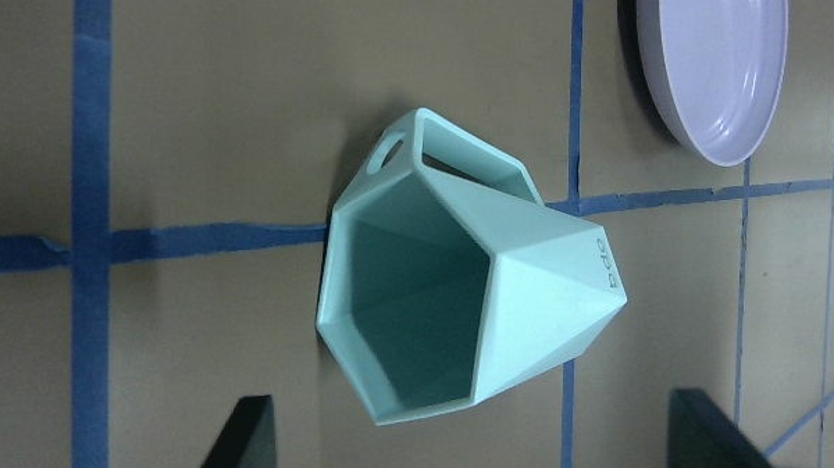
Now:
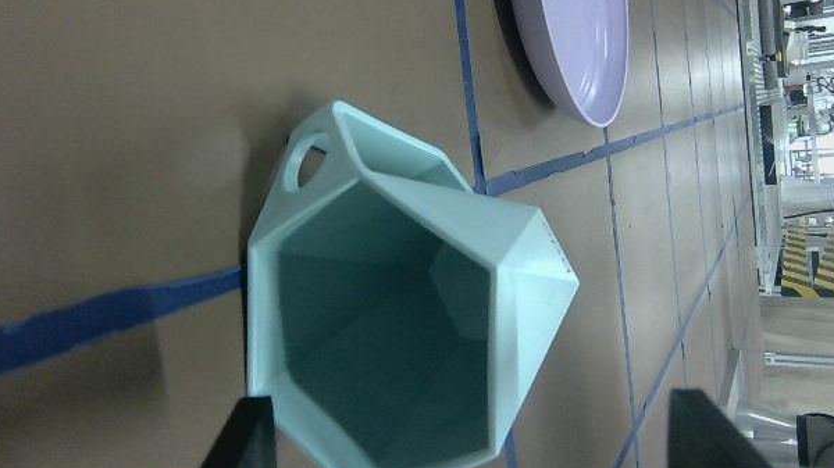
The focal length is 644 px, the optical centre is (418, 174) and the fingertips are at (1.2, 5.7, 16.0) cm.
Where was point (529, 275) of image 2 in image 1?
[544, 273]
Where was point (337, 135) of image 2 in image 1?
[411, 135]
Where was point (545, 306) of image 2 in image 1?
[564, 306]
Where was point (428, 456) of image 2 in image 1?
[437, 400]
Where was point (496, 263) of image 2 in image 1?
[498, 253]
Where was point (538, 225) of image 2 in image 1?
[589, 239]
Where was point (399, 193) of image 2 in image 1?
[441, 187]
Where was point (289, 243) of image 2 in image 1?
[364, 215]
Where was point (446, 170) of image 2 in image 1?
[522, 180]
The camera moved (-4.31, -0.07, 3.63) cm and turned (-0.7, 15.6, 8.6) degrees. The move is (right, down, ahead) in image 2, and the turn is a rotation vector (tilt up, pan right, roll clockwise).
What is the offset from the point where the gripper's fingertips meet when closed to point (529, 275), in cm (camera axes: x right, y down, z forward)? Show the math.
Match in image 1: (544, 273)
Lens distortion: small
Corrected for the turn = (544, 273) rotated by (0.7, -15.6, -8.6) degrees = (380, 257)
Shift in x = 380 - 529 = -149 px
Pixels from centre = 380 - 418 = -38 px
Depth = (focal length * move right - pixels from centre * move ahead) / shift = (644 * (-4.31) - (-38) * 3.63) / (-149) = (-2775.64 - (-137.94)) / (-149) = -2637.7 / (-149) = 17.7 cm
Right of the camera = (x - centre x) * depth / focal length = (529 - 418) * 17.7 / 644 = 3.1 cm
Down from the camera = (y - centre y) * depth / focal length = (275 - 174) * 17.7 / 644 = 2.8 cm
Offset = (right, down, depth) - fingertips = (3.1, 2.8, 17.7) - (1.2, 5.7, 16.0) = (1.9, -2.9, 1.7) cm
If I closed now, would that point be between the fingertips? no
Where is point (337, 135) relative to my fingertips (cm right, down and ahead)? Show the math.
Match in image 1: (411, 135)
Lens distortion: small
Corrected for the turn = (411, 135) rotated by (0.7, -15.6, -8.6) degrees = (224, 140)
Shift in x = 224 - 337 = -113 px
Pixels from centre = 224 - 418 = -194 px
Depth = (focal length * move right - pixels from centre * move ahead) / shift = (644 * (-4.31) - (-194) * 3.63) / (-113) = (-2775.64 - (-704.22)) / (-113) = -2071.42 / (-113) = 18.3 cm
Right of the camera = (x - centre x) * depth / focal length = (337 - 418) * 18.3 / 644 = -2.3 cm
Down from the camera = (y - centre y) * depth / focal length = (135 - 174) * 18.3 / 644 = -1.1 cm
Offset = (right, down, depth) - fingertips = (-2.3, -1.1, 18.3) - (1.2, 5.7, 16.0) = (-3.5, -6.8, 2.3) cm
If I closed now, would that point be between the fingertips? no
